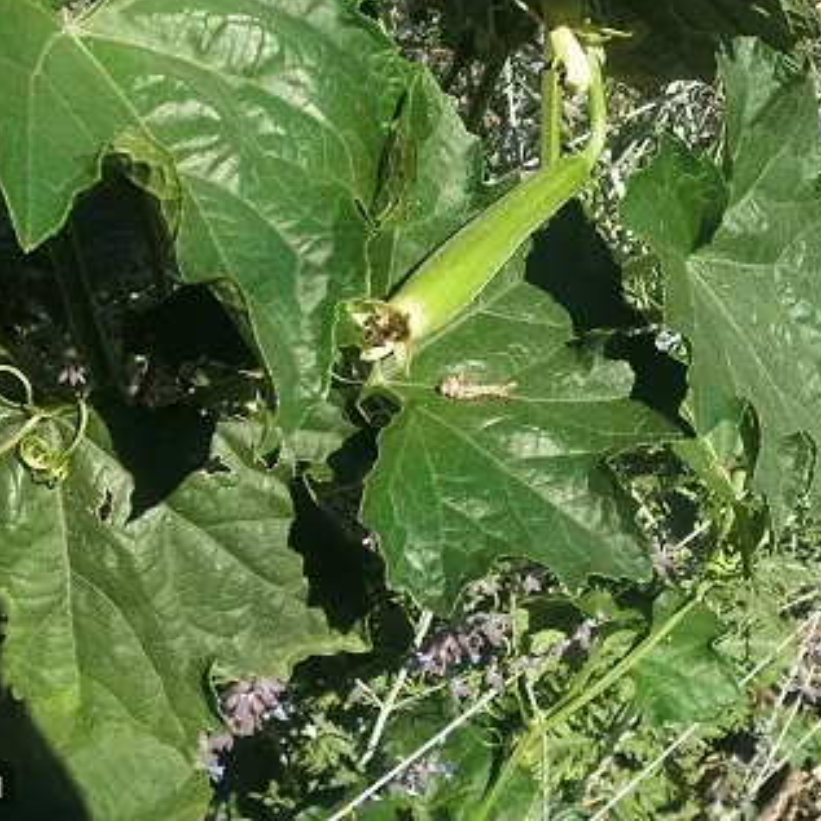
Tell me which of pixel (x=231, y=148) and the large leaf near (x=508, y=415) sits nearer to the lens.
Pixel (x=231, y=148).
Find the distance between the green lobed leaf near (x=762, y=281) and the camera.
1.35 m.
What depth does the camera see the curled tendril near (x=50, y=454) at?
1.28 m.
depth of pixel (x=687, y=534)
1.84 m.
